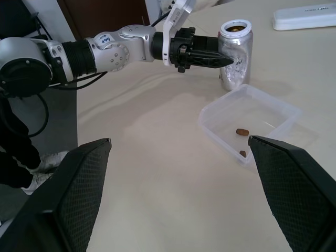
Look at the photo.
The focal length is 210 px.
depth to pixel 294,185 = 69 mm
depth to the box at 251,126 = 332 mm
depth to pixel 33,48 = 293 mm
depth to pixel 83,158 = 71 mm
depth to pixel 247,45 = 336 mm
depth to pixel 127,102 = 453 mm
